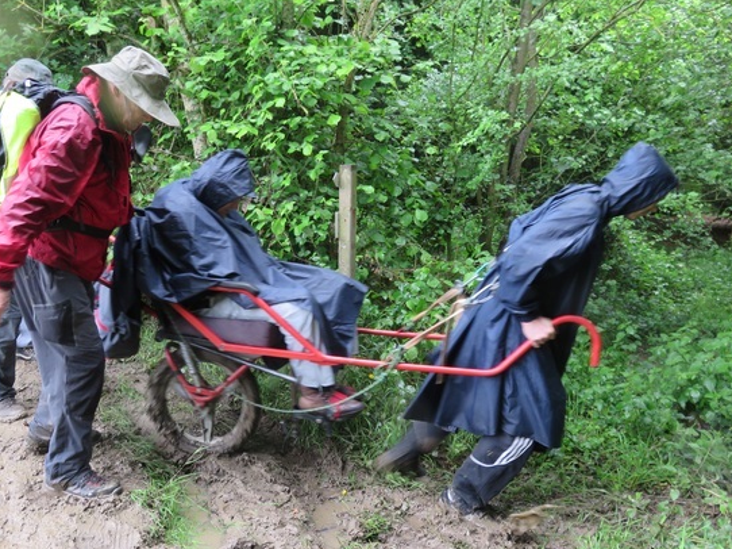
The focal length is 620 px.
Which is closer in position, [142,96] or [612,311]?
[142,96]

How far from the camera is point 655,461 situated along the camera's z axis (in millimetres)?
3882

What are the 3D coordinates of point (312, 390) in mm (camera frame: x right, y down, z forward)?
(-284, 612, 3305)

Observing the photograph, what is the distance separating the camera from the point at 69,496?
3.03m

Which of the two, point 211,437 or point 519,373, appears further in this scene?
point 211,437

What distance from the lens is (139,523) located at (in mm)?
2931

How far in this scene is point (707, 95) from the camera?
220 inches

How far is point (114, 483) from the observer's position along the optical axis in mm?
3126

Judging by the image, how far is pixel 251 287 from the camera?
3.14 metres

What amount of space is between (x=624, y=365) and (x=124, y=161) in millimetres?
4388

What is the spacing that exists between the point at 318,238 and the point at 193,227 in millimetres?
1466

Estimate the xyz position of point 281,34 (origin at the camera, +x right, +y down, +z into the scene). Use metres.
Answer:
(-0.64, -1.82, 4.71)

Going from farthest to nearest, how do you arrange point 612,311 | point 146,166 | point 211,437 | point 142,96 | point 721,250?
point 721,250 → point 612,311 → point 146,166 → point 211,437 → point 142,96

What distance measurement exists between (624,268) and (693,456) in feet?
15.7

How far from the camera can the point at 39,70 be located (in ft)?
11.9

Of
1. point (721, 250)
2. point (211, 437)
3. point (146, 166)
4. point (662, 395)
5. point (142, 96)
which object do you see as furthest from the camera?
point (721, 250)

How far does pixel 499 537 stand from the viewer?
315 centimetres

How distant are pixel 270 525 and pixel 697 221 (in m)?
8.69

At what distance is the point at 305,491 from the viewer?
3.50 meters

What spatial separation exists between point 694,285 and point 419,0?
521 cm

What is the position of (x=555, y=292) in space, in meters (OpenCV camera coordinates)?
(0.88, 0.08, 2.94)

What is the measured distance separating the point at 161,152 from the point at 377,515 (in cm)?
369
